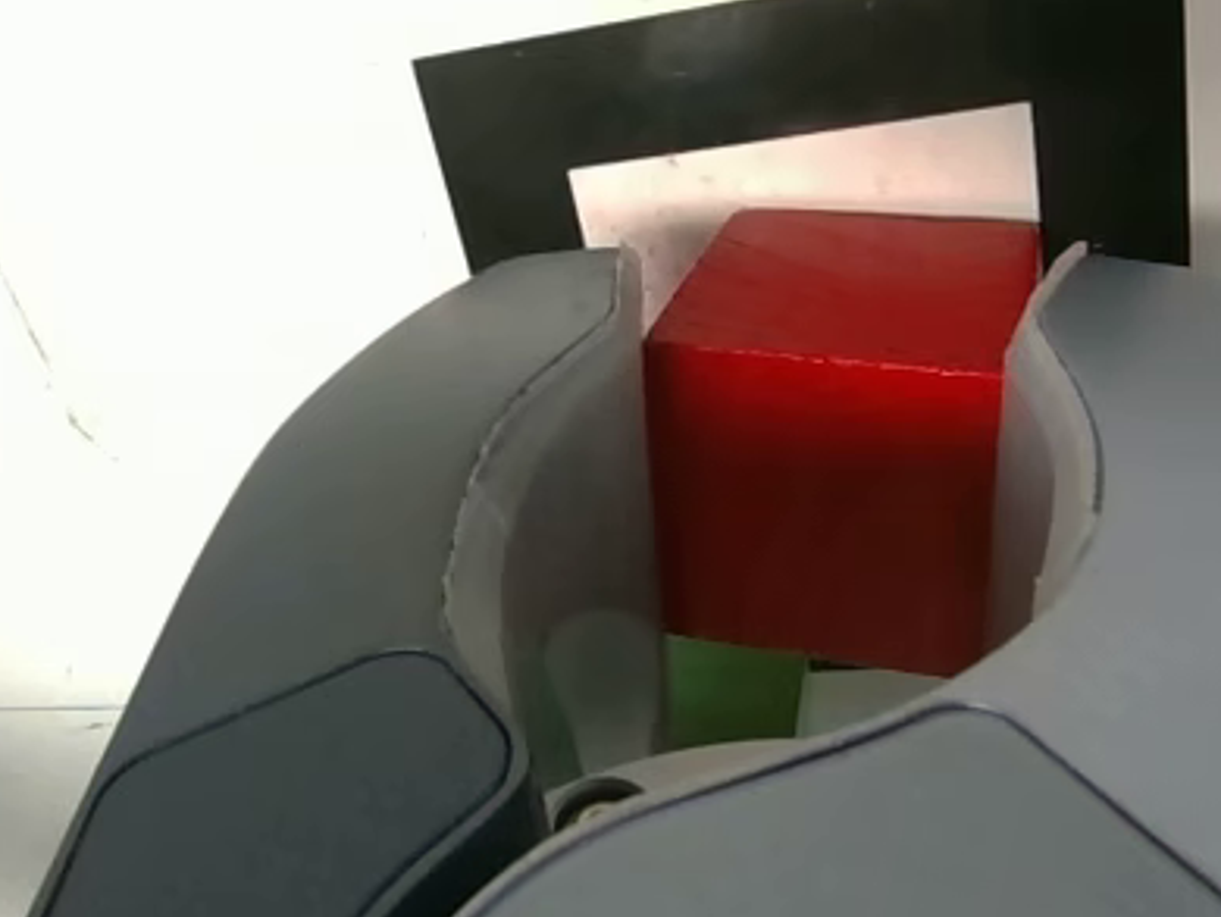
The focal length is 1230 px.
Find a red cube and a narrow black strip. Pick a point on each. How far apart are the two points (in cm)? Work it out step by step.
Red cube: pixel (824, 355), depth ≈ 12.1 cm
Narrow black strip: pixel (1069, 29), depth ≈ 14.8 cm
Offset in the image plane ≈ 5.3 cm
Depth offset = 14.8 − 12.1 = 2.7 cm
Distance = √(offset in the image plane² + depth offset²) = √(5.3² + 2.7²) = 5.9 cm
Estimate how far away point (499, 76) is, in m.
0.165
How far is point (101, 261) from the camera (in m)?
0.190
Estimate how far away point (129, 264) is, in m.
0.190
